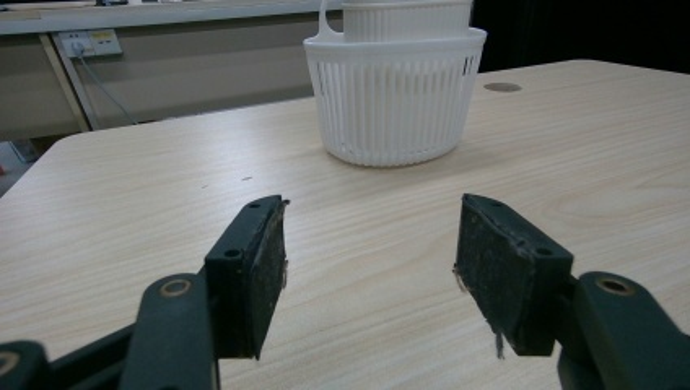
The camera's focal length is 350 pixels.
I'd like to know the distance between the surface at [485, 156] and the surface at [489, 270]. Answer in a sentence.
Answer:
The distance is about 248 millimetres.
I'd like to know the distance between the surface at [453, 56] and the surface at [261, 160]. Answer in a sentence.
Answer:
The distance is about 181 millimetres.
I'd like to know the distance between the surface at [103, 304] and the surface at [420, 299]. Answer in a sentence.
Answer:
The distance is about 158 millimetres.
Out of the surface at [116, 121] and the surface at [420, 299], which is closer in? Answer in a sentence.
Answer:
I'd say the surface at [420, 299].
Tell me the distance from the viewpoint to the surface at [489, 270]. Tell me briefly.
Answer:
84 millimetres, roughly.
